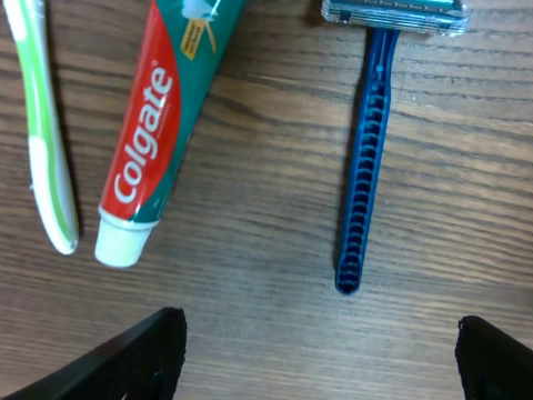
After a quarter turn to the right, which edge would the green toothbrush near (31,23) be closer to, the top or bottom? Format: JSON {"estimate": "top"}
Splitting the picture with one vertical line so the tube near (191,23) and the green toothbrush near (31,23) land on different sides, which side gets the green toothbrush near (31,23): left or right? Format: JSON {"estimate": "left"}
